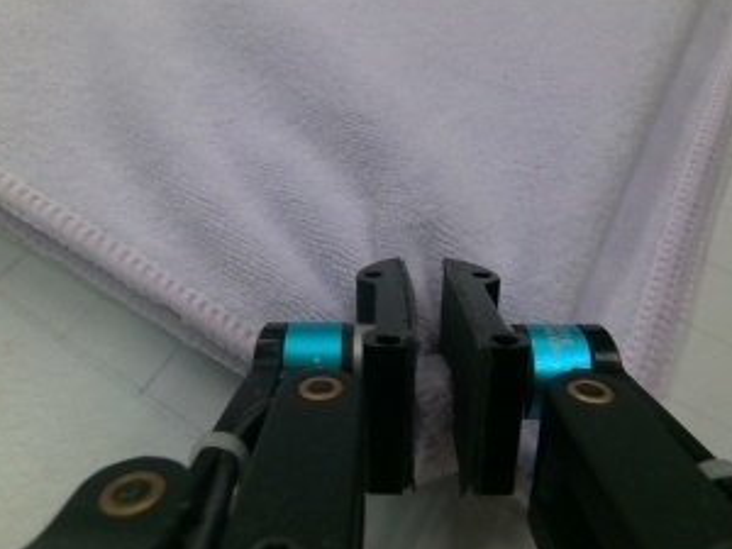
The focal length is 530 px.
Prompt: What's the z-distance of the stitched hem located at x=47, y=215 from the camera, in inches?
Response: 4.4 inches.

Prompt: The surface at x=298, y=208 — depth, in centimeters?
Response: 11.7 centimeters.

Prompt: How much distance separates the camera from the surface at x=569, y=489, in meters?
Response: 0.064 meters.

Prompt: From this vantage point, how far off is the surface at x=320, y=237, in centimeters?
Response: 11.2 centimeters.

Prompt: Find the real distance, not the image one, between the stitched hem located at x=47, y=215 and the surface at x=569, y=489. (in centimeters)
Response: 11.2 centimeters.

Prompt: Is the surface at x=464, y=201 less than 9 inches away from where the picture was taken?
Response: Yes.

